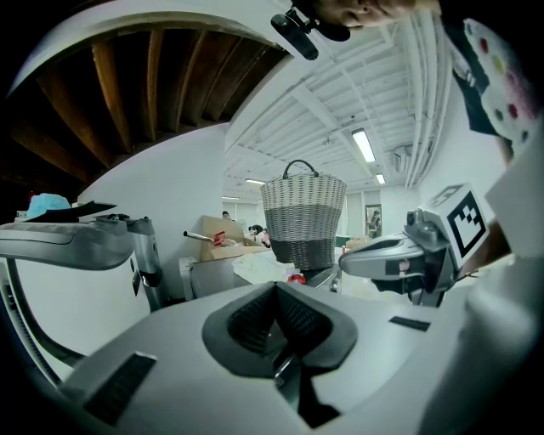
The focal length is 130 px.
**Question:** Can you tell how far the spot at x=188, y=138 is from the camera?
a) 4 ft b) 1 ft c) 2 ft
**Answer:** a)

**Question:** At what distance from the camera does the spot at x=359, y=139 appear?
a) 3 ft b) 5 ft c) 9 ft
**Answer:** b)

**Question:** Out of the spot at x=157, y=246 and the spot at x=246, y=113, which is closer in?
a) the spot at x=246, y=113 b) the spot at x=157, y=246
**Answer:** b)

